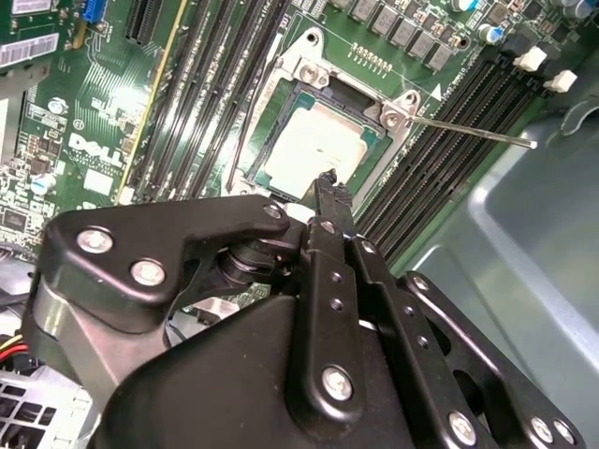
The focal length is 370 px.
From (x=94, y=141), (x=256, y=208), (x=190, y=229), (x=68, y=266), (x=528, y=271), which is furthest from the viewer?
(x=94, y=141)

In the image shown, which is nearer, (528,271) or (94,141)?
(528,271)

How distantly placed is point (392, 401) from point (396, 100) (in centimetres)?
14.6

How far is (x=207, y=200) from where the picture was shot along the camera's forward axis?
10.2 cm

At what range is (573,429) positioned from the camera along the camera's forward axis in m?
0.09

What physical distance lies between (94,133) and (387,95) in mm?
146

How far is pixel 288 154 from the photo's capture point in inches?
7.35

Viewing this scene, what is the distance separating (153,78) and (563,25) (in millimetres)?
189

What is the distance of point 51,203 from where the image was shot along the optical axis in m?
0.20

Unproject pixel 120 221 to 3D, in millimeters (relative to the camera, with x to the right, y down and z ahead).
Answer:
(-37, 0, 77)

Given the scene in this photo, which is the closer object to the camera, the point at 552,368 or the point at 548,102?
the point at 552,368

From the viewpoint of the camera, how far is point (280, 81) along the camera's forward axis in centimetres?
17.3

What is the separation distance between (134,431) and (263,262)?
0.212ft

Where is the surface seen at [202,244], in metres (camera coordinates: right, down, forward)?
(-0.023, 0.005, 0.089)

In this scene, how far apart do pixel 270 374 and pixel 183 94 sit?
0.15 m

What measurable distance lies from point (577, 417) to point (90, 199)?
0.24m

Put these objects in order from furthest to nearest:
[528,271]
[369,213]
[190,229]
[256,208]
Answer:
[369,213]
[528,271]
[256,208]
[190,229]

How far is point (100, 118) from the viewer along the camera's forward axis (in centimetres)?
17.9

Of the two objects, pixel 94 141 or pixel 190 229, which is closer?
pixel 190 229

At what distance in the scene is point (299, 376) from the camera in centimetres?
6.2

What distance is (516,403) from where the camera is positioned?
0.279 ft

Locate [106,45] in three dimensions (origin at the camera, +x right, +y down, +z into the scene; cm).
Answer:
(-8.5, -7.8, 16.2)

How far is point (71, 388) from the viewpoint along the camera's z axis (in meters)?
0.24
